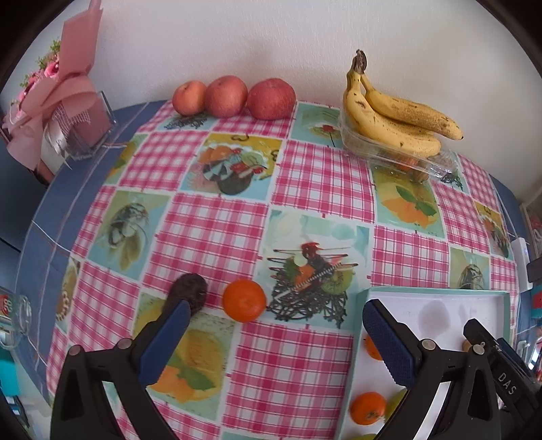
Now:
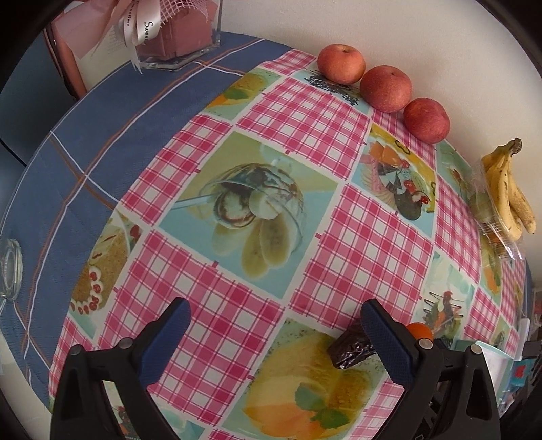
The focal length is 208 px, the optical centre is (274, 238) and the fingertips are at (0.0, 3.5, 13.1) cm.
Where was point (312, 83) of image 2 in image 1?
[168, 128]
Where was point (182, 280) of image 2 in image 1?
[97, 283]
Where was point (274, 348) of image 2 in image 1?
[139, 314]
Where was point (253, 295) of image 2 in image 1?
[125, 281]
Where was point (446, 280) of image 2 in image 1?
[300, 232]
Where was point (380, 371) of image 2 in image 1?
[227, 333]
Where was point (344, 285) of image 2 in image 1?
[175, 263]
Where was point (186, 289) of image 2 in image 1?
[99, 287]
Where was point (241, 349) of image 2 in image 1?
[123, 317]
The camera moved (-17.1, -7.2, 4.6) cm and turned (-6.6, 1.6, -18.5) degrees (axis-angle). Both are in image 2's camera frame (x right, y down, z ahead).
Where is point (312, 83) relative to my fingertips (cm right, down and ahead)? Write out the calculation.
Same point in image 1: (168, 128)
Lens distortion: too large to triangulate
Depth by eye ≈ 22.1 cm
Right of the camera ≈ 5.2 cm
Down from the camera ≈ -20.9 cm
Offset = (right, down, depth) - fingertips = (5.2, -20.9, 22.1) - (0.0, 3.5, 13.1) = (5.2, -24.4, 9.0) cm
Would the fingertips close on that exact spot? no
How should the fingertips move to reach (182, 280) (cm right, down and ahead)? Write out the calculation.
Same point in image 1: (97, 283)
Lens distortion: too large to triangulate
Depth by eye ≈ 14.2 cm
Right of the camera ≈ -6.8 cm
Down from the camera ≈ 3.1 cm
Offset = (right, down, depth) - fingertips = (-6.8, 3.1, 14.2) - (0.0, 3.5, 13.1) = (-6.8, -0.4, 1.1) cm
Would the fingertips close on that exact spot? no
